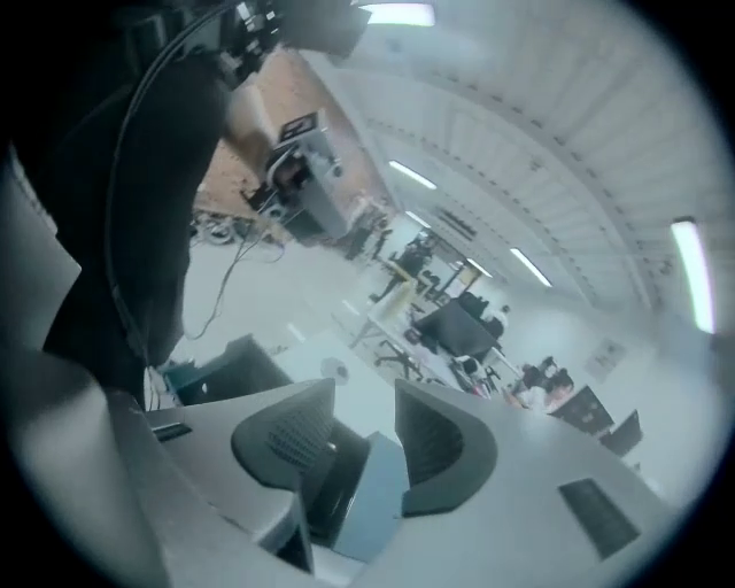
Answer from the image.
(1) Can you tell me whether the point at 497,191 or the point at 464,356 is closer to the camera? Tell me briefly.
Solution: The point at 464,356 is the nearer one.
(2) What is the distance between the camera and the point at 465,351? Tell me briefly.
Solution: Around 1.065 m.
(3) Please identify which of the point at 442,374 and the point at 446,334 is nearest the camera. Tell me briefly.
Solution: Looks like the point at 442,374.
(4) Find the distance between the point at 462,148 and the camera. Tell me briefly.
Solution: Roughly 2.604 m from the viewpoint.
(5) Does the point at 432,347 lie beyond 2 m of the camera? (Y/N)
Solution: N.
